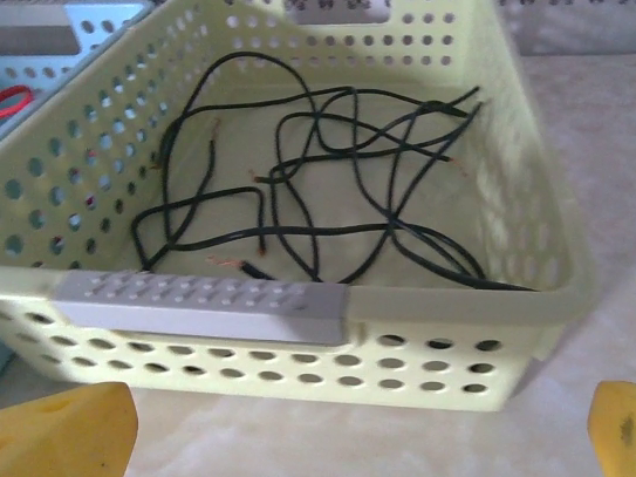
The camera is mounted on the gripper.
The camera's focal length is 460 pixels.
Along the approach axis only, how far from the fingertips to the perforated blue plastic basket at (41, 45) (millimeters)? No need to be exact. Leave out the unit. 277
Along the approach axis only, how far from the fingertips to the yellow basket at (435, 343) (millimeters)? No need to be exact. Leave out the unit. 45
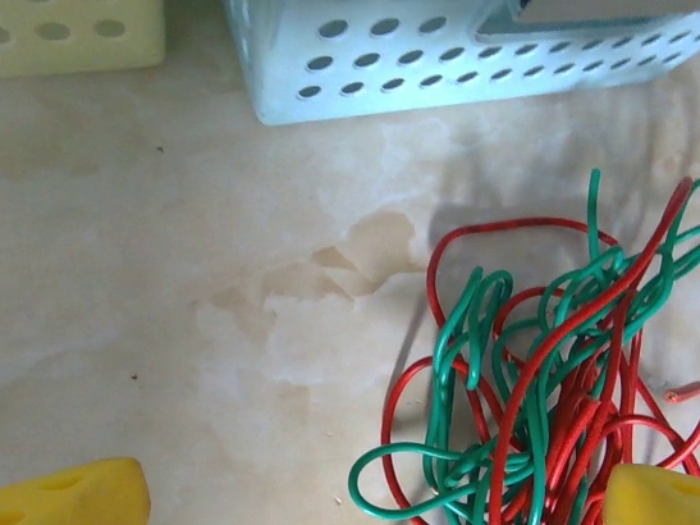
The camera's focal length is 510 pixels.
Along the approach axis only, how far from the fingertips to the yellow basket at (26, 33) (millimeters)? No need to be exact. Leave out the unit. 86
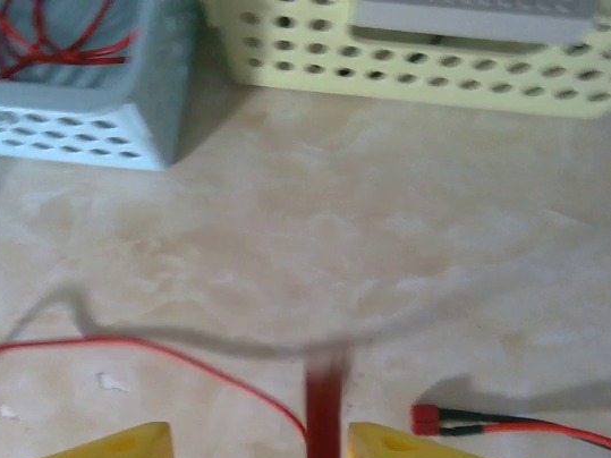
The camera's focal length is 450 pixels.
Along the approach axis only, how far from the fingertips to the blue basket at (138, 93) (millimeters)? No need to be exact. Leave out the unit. 104
